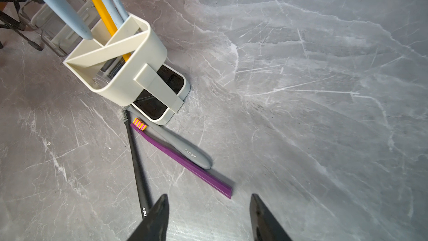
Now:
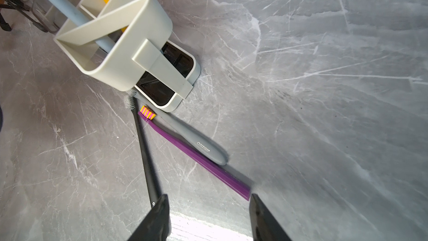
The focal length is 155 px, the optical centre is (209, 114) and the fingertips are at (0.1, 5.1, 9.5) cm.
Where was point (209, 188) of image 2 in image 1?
[196, 190]
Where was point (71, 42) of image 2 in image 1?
[79, 65]
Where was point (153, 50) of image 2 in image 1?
[151, 72]
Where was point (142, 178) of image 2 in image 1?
[133, 185]
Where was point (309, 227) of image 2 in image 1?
[282, 219]
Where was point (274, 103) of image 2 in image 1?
[250, 114]
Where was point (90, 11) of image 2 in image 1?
[97, 40]
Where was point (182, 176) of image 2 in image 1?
[171, 182]
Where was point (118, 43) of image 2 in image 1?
[123, 67]
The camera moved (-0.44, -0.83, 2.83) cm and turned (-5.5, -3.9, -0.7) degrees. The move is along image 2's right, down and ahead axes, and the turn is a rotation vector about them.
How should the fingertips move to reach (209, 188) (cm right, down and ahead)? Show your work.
In image 1: (196, 190)
Lens distortion: small
Without the rotation = (196, 190) rotated by (5.5, 3.9, 0.7) degrees = (206, 172)
Parallax in y = 172 - 188 = -16 px
Pixels from centre = 172 - 114 = 58 px
Depth = (focal length · move down - pixels from centre · move ahead) / parallax = (155 · (-0.83) - 58 · 2.83) / (-16) = (-128.65 - 164.14) / (-16) = -292.79 / (-16) = 18.3 cm
Right of the camera ≈ 0.1 cm
Down from the camera ≈ 8.1 cm
From the fingertips = (right, down, depth) - fingertips = (0.1, 8.1, 18.3) - (0.1, 5.1, 9.5) = (0.0, 3.0, 8.8) cm
If I closed now, would that point be between the fingertips? no
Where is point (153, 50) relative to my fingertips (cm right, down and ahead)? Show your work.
In image 1: (151, 72)
Lens distortion: small
Without the rotation = (151, 72) rotated by (5.5, 3.9, 0.7) degrees = (162, 56)
Parallax in x = 162 - 153 = 9 px, too small to triangulate
Estimated depth ≈ 13.6 cm
Right of the camera ≈ -4.9 cm
Down from the camera ≈ -5.2 cm
From the fingertips = (right, down, depth) - fingertips = (-4.9, -5.2, 13.6) - (0.1, 5.1, 9.5) = (-5.0, -10.3, 4.1) cm
If I closed now, would that point be between the fingertips? no
